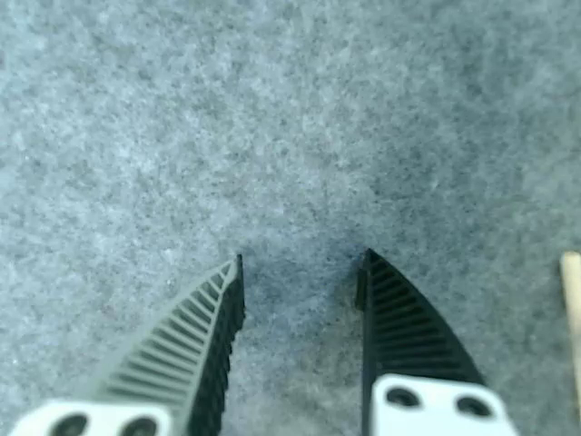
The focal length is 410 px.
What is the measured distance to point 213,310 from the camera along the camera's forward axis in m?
0.11

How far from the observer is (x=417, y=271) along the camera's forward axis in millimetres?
124

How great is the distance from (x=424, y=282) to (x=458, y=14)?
2.89 inches

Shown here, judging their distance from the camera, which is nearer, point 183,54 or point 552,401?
point 183,54

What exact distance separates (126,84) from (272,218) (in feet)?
0.17

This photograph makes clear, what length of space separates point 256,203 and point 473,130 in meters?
0.06

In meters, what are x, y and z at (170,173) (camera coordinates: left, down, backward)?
(0.034, -0.013, -0.116)

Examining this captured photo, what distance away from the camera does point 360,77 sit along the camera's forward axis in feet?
0.35

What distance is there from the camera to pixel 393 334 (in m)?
0.10

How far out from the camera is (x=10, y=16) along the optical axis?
105 mm

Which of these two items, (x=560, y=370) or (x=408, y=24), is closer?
(x=408, y=24)

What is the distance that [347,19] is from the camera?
0.10 metres

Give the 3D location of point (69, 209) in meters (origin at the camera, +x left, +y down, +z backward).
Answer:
(0.063, -0.003, -0.118)

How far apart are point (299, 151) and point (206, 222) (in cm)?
3.4

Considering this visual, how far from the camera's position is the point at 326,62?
0.350ft

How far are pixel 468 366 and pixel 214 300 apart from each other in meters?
0.07

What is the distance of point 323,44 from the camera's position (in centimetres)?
10.5

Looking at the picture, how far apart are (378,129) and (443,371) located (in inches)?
2.45

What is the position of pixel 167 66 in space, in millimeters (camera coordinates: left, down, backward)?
(33, -40, -108)

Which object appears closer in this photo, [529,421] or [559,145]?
[559,145]

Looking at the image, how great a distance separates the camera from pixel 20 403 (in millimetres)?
147
